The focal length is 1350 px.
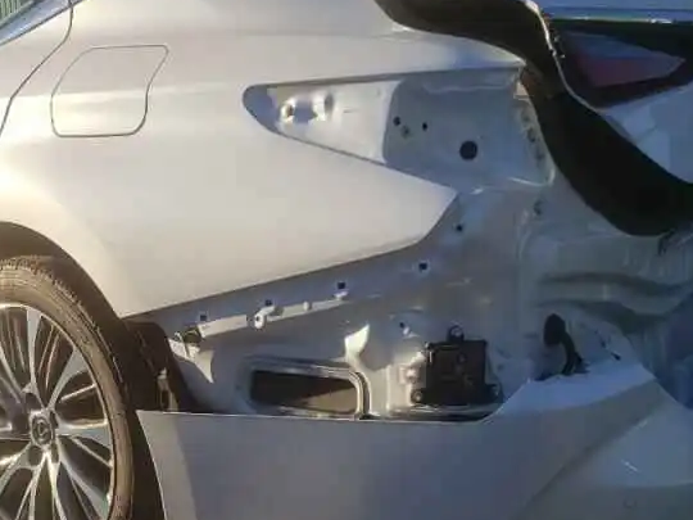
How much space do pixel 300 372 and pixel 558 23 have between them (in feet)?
2.38

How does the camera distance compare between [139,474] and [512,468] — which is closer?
[512,468]

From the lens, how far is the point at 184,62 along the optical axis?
2.58 meters

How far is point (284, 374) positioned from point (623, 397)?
59 centimetres

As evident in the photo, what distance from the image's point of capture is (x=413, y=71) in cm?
226

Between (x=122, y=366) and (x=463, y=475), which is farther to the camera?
(x=122, y=366)

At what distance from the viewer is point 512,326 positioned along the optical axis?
7.32ft

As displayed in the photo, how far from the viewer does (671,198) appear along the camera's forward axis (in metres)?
2.37

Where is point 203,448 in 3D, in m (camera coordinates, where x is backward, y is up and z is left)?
(-2.49, -0.35, 0.27)

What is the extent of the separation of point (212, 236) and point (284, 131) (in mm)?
236

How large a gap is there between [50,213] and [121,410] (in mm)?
431

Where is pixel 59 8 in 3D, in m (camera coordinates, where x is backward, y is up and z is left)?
(-2.91, 0.54, 0.62)

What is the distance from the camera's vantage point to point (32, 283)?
9.30 ft

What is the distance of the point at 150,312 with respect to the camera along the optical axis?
2583 millimetres

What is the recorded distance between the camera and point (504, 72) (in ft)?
7.32

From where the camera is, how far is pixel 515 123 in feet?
7.35

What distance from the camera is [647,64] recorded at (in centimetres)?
239

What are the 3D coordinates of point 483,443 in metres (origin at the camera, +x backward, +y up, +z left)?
(-2.17, -0.29, -0.22)

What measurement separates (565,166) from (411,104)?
265mm

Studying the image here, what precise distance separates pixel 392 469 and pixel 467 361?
220mm
